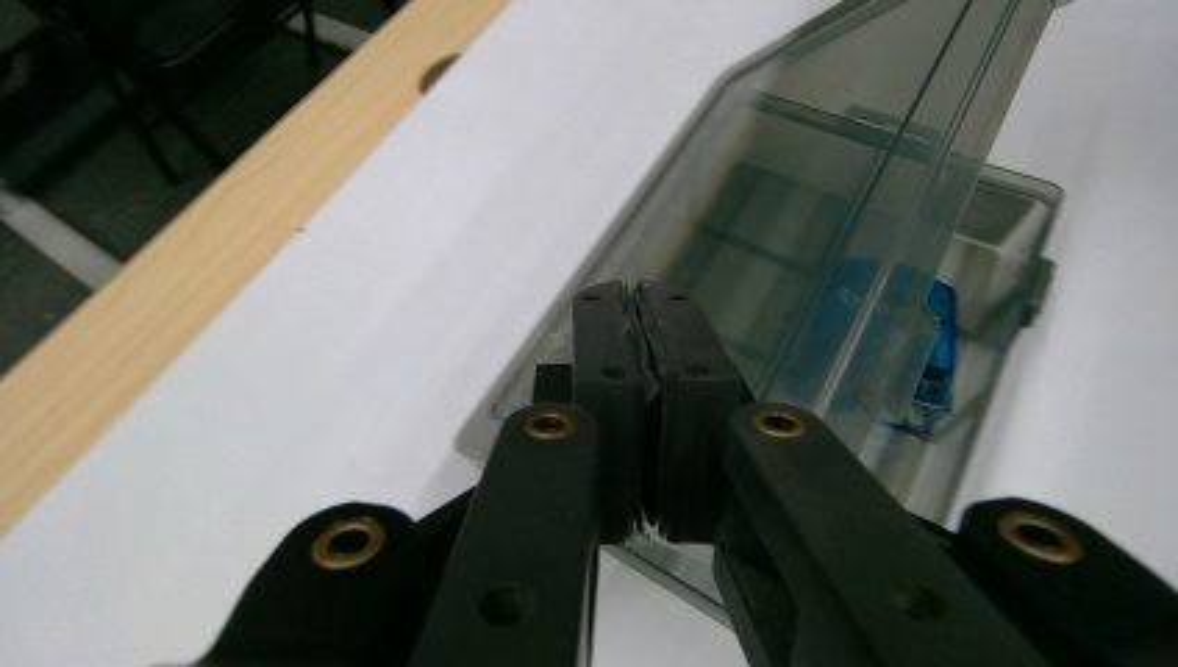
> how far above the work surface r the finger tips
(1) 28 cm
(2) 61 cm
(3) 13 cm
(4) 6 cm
(3)
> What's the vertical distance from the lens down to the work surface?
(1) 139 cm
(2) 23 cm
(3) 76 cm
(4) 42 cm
(2)
